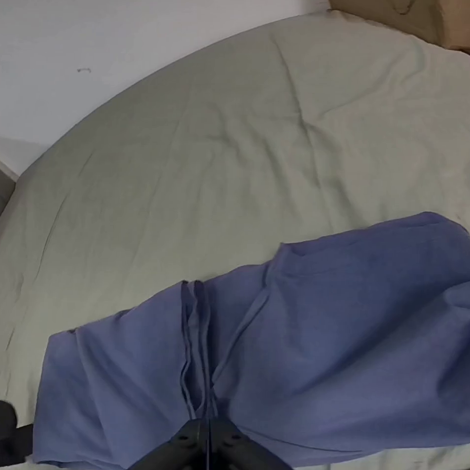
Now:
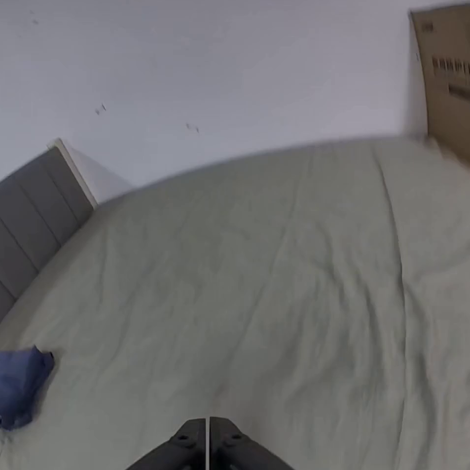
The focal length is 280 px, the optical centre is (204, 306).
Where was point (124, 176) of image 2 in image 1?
[35, 140]
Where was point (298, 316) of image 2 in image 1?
[195, 187]
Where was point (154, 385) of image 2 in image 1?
[73, 307]
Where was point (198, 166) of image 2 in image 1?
[101, 104]
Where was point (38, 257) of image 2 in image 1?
out of view
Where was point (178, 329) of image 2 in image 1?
[88, 246]
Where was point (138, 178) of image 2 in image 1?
[48, 137]
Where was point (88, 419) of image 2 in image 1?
[29, 365]
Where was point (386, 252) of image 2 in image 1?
[284, 103]
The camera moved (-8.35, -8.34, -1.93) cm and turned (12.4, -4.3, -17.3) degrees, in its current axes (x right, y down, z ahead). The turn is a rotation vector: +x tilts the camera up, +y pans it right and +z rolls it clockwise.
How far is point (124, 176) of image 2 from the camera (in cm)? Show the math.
Same point in image 1: (35, 140)
Lens distortion: too large to triangulate
Depth by eye ≈ 114.3 cm
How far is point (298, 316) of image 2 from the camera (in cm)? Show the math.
Same point in image 1: (195, 187)
Lens distortion: too large to triangulate
Depth by eye ≈ 38.2 cm
